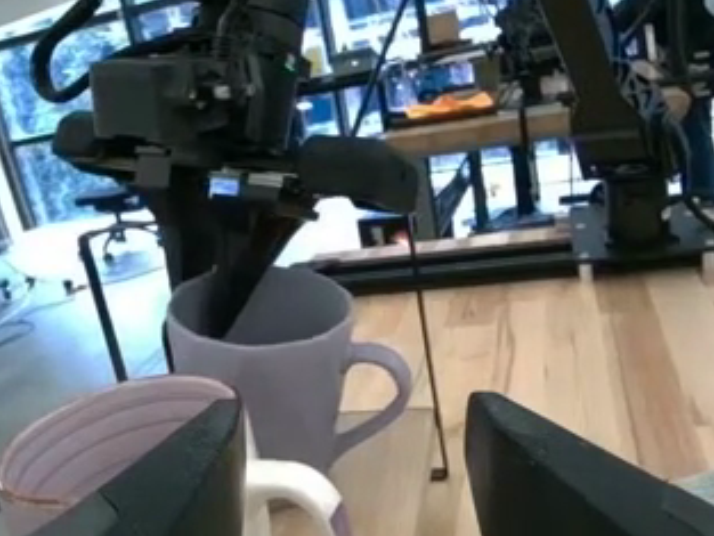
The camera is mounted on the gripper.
Prompt: Is point (217, 87) in excess of 0.2 metres from the lens? Write 1 for yes and 0 for no.
Response: 1

Prompt: How far is point (297, 366) from where the picture was taken (m)? Tell me briefly.
Response: The depth of point (297, 366) is 0.336 metres.

Prompt: Taking depth into account, what's the distance between point (201, 119) and point (407, 477) (m)? Tell me briefly.
Response: Point (407, 477) lies at a distance from point (201, 119) of about 0.216 metres.

Prompt: Is the camera closer to point (407, 477) than to point (158, 117)? Write 1 for yes and 0 for no.
Response: 0

Prompt: From the camera, how far is point (201, 119) (m)? Tell me briefly.
Response: Looking through the camera, point (201, 119) is about 0.319 metres away.

